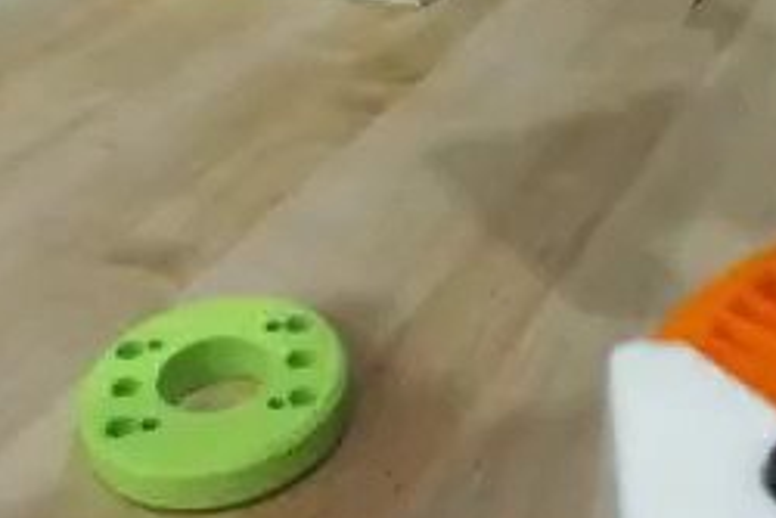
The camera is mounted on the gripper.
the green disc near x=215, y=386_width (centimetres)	8.5
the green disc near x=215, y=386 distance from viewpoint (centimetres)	40.0
